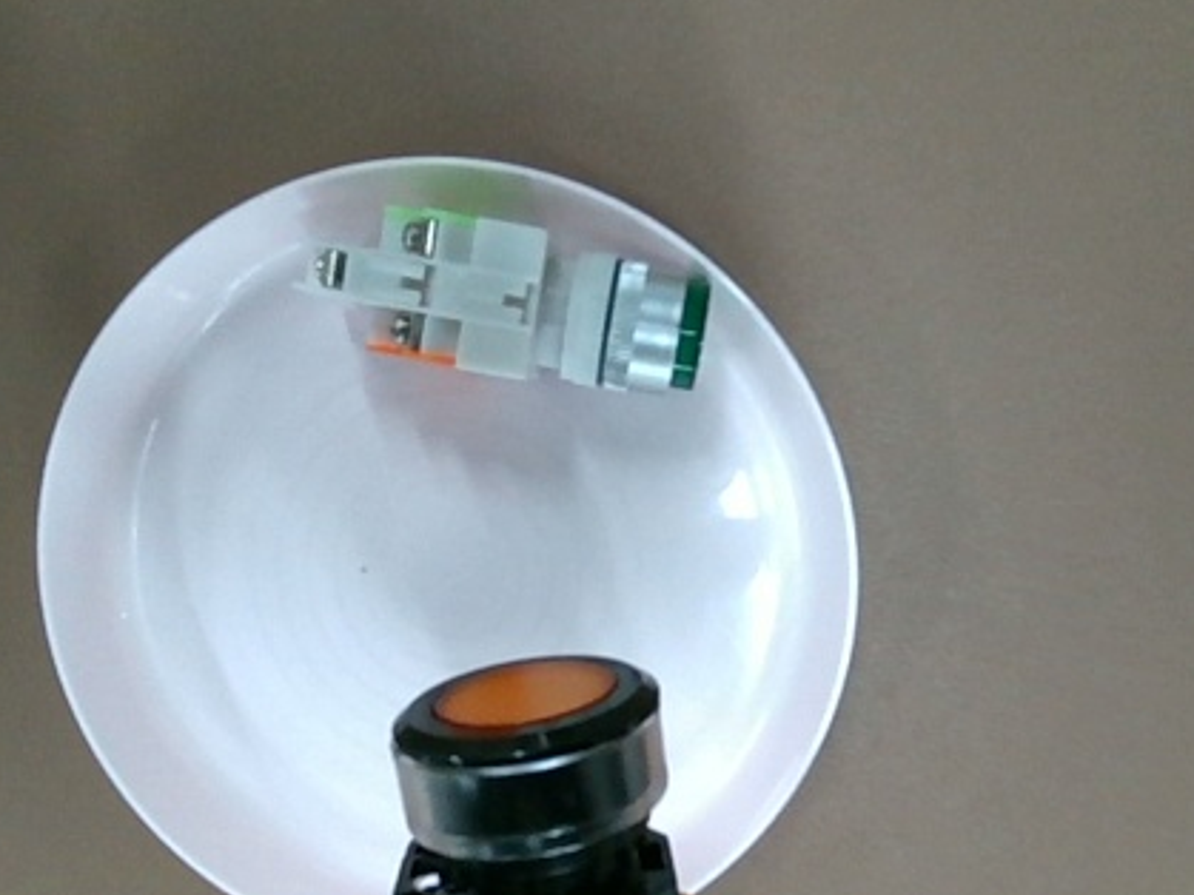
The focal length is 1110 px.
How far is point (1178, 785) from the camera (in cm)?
27.3
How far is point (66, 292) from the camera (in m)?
0.254
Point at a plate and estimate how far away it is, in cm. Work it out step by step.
Position in the image: (300, 528)
Edges: (47, 617), (842, 466)
Span in the image = sqrt((842 - 47)^2 + (617 - 466)^2) = 809 px
Real span ≈ 18.3 cm
Depth = focal length * real span / span in the image = 1110 * 18.3 / 809 = 25.1 cm
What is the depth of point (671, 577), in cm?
26.2
